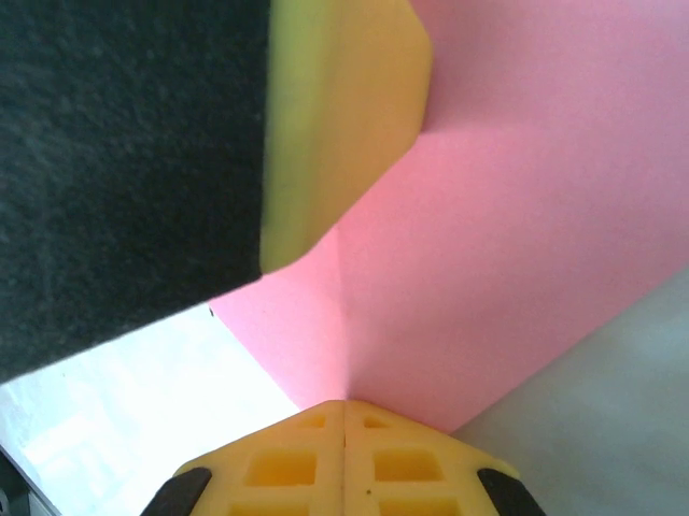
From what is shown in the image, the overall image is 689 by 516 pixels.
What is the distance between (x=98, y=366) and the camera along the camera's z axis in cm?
14.9

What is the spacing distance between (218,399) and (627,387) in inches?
3.78

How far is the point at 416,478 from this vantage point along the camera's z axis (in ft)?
0.235

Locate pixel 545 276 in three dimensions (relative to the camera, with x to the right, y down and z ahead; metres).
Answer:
(0.031, 0.002, 0.065)

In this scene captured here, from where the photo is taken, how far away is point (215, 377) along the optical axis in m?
0.115

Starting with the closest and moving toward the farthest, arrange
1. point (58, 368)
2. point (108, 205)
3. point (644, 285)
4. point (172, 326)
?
point (108, 205) < point (644, 285) < point (172, 326) < point (58, 368)

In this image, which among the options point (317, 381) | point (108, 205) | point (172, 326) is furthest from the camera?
point (172, 326)

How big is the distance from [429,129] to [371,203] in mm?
16

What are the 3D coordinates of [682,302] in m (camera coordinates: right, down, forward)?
(0.046, 0.005, 0.057)

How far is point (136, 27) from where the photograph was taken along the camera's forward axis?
0.027m

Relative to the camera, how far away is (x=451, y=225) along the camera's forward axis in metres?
0.071

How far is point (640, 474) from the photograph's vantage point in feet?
0.214

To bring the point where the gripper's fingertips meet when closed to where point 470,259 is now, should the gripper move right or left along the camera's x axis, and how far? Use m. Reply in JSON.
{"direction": "right", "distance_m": 0.020}

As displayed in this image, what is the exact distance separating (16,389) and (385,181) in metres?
0.218

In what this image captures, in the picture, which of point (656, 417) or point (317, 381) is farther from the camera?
point (317, 381)

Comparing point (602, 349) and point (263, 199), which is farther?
point (602, 349)

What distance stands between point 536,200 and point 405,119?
0.023 m

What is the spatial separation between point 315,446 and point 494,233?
4.6 centimetres

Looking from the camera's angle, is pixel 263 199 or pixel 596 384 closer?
pixel 263 199

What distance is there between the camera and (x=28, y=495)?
0.225 m

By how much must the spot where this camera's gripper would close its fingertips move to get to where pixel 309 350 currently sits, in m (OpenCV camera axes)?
(-0.009, -0.016, 0.001)

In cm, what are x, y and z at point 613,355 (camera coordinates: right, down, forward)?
(4.0, 1.4, 6.3)

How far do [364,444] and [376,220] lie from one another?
3.9 centimetres

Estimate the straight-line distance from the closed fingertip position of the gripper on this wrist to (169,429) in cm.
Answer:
7.2

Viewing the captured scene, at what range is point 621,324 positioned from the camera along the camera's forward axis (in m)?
0.061

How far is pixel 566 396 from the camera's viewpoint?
0.068 metres

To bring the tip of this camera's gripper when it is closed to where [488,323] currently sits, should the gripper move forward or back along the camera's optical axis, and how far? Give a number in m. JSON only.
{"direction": "back", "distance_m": 0.022}
